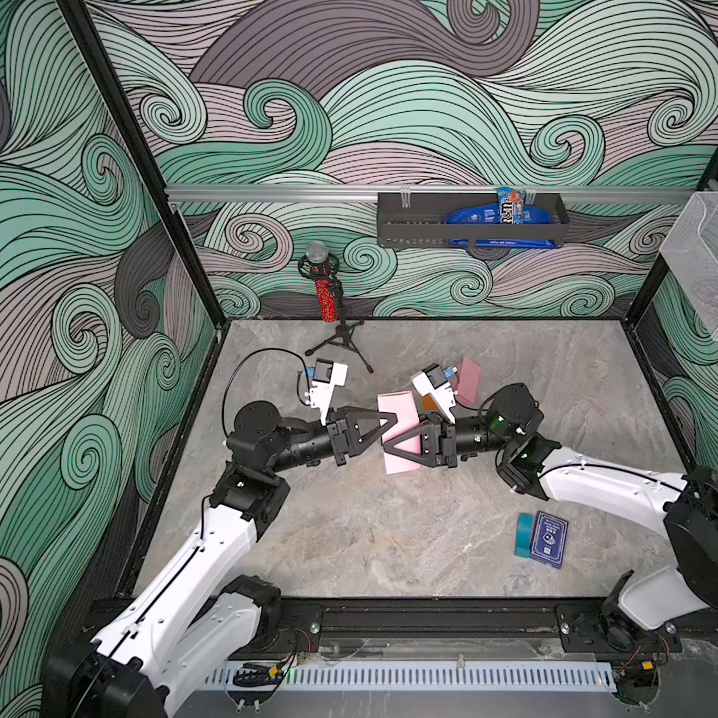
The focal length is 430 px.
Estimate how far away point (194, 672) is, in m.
0.508
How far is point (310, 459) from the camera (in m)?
0.618
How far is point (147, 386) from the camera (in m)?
0.949
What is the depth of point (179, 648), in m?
0.515
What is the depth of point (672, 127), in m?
0.878
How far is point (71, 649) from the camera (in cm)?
39.8
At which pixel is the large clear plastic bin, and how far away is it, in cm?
(715, 259), 80.1 cm
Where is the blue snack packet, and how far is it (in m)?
(511, 209), 0.917 m
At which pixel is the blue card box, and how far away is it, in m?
(551, 532), 0.839 m
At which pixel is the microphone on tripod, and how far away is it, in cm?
(317, 263), 101.6 cm
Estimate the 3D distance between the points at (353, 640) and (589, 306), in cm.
101.7
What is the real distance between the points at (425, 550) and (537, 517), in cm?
23.0
